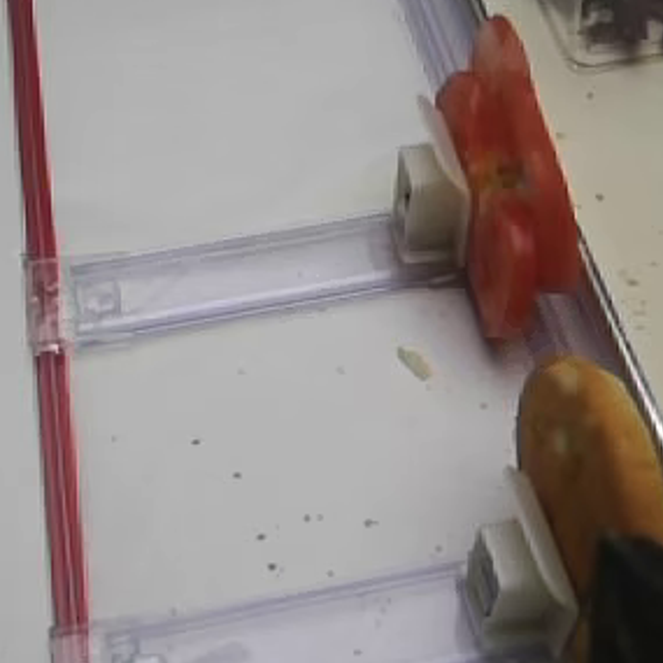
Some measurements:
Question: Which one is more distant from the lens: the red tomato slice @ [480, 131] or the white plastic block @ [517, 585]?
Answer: the red tomato slice

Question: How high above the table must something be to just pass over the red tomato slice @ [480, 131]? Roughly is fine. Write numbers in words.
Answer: sixty-three millimetres

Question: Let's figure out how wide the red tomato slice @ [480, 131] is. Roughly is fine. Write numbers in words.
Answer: nineteen millimetres

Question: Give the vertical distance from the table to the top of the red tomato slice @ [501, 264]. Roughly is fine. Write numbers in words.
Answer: fifty-six millimetres

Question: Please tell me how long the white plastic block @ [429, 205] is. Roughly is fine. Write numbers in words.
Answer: forty-one millimetres

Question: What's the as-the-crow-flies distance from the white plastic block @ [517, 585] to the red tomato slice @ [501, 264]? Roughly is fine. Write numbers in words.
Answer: one hundred six millimetres

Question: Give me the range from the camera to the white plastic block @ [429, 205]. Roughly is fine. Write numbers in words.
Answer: three hundred seventy-eight millimetres

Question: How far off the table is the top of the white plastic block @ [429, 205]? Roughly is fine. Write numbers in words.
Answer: forty-six millimetres

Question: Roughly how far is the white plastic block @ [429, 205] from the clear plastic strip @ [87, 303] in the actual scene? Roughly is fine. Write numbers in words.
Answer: one hundred twenty-five millimetres

